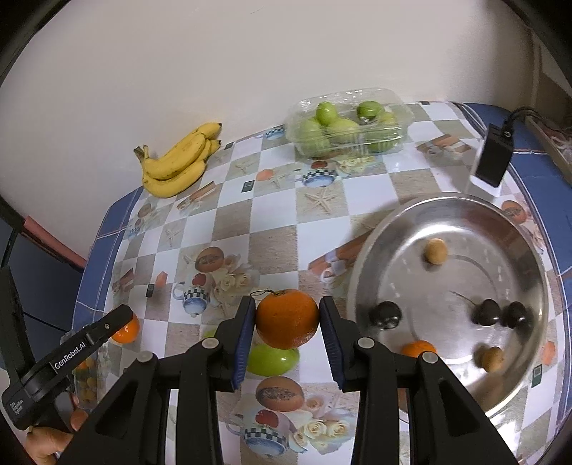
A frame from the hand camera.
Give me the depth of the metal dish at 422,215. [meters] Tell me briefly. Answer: Seen from the camera, the metal dish at 422,215 lies at a depth of 0.199 meters.
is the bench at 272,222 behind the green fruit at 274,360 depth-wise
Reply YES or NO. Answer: YES
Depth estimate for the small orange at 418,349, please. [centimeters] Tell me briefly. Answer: In camera coordinates, the small orange at 418,349 has a depth of 14.4 centimeters.
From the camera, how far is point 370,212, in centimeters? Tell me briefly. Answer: Measured from the camera, point 370,212 is 24.7 centimeters away.
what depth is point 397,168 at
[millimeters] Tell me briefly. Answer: Relative to the camera, point 397,168 sits at a depth of 261 millimeters.
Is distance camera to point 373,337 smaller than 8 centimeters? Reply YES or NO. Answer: NO
